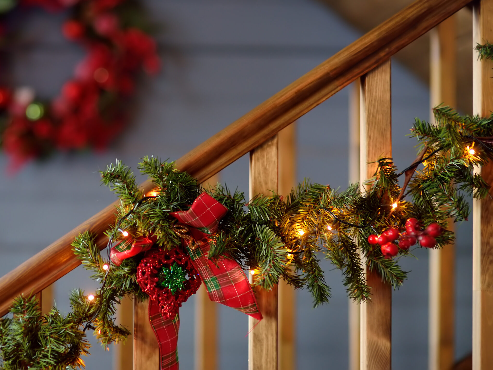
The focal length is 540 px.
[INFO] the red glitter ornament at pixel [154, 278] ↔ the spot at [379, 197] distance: 33 centimeters
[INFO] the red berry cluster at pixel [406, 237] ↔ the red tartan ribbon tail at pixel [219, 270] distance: 25 centimeters
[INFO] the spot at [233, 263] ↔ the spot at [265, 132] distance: 19 centimeters
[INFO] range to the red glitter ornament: 72 centimeters
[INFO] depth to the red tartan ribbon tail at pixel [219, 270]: 73 centimeters
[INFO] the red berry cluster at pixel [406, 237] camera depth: 72 centimeters
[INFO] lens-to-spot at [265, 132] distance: 78 centimeters
